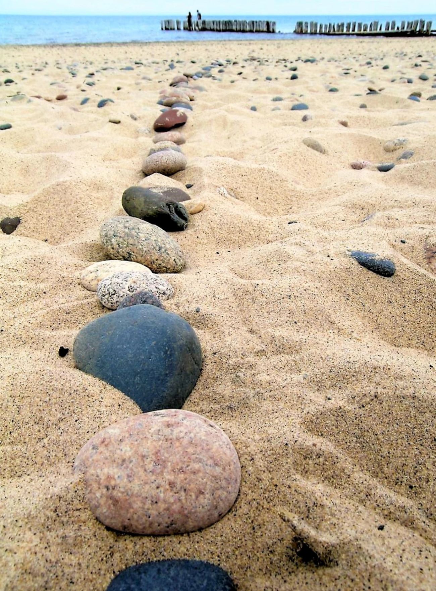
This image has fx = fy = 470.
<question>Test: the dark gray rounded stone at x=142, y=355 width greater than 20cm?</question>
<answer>No.</answer>
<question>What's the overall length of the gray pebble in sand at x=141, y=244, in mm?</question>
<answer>132mm.</answer>
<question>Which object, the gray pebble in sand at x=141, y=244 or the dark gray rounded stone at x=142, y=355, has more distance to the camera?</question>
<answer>The gray pebble in sand.</answer>
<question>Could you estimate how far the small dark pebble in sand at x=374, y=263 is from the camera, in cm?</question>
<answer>62.6cm.</answer>
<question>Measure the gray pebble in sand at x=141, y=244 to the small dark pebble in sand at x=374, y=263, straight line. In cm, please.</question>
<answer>32.7cm.</answer>
